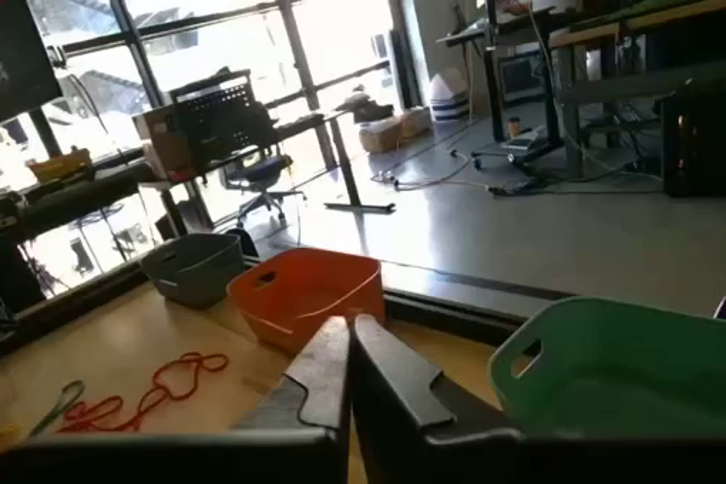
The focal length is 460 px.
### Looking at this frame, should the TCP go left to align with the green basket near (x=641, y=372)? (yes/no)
No.

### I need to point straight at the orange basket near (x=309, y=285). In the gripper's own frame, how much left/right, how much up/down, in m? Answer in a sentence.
Aligning the claw with the orange basket near (x=309, y=285) in the gripper's frame takes 0.013 m left and 0.155 m down.

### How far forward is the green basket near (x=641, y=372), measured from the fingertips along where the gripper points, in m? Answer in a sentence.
In the pointing direction, the distance still to close between the jaws and the green basket near (x=641, y=372) is 0.136 m.

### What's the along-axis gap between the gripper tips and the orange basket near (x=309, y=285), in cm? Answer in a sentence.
For the fingertips to be even with the orange basket near (x=309, y=285), the arm must advance 37.6 cm.

